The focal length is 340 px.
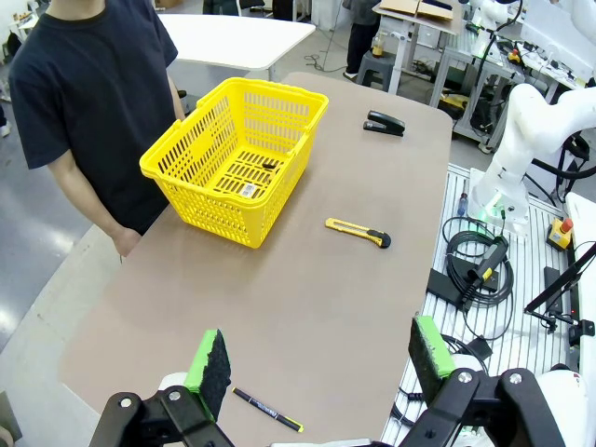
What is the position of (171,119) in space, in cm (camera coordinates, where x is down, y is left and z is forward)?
(-27.5, 32.4, 81.3)

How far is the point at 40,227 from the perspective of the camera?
1804 millimetres

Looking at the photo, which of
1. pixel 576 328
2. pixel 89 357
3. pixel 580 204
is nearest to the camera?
pixel 89 357

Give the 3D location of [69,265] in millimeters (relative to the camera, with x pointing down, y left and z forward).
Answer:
(238, 1312, 1640)

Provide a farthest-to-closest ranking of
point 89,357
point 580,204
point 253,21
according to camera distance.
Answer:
point 253,21 > point 580,204 > point 89,357

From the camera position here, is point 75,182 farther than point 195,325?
Yes

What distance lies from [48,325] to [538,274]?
7.108ft

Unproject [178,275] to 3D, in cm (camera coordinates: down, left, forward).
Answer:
(10.0, 23.3, 64.0)

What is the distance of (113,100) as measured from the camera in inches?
24.52

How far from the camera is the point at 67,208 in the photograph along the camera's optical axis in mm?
1913

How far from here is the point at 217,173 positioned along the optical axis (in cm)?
79.0

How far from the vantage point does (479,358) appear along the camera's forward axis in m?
0.66

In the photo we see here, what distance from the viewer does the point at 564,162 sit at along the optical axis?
169.3 centimetres

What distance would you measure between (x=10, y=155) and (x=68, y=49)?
2815mm

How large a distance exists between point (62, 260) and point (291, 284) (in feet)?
5.65

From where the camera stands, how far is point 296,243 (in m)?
0.69

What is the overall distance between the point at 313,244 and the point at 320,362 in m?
0.25

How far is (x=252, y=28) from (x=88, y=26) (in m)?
1.15

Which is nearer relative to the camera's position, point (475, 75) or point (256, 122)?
point (256, 122)

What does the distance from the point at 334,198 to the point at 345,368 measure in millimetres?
384

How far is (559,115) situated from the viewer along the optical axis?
23.64 inches

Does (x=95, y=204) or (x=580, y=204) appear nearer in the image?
(x=95, y=204)

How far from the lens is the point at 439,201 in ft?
2.56
